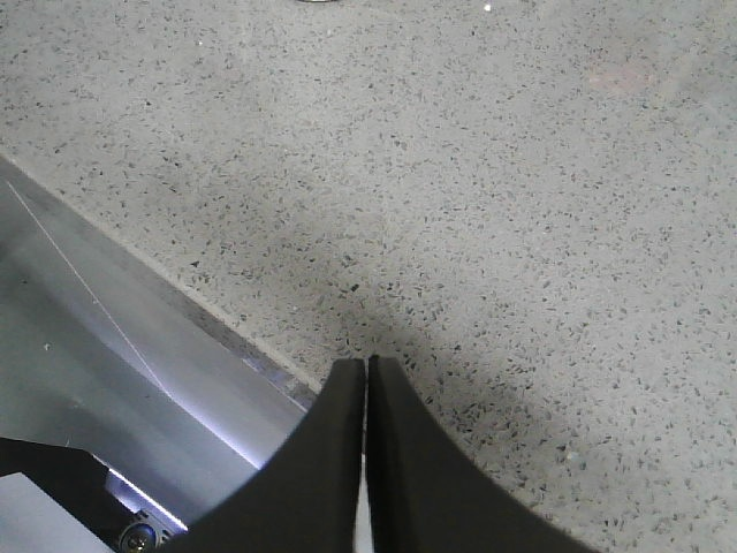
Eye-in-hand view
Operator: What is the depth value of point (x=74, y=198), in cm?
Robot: Maybe 24.2 cm.
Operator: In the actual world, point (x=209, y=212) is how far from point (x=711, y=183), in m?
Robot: roughly 0.241 m
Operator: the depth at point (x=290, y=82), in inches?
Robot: 11.4 in or so.
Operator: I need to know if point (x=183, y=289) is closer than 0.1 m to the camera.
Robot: no
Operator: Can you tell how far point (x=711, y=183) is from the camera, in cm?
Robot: Estimated at 28.1 cm.
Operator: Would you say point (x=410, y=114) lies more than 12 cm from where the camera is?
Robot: yes
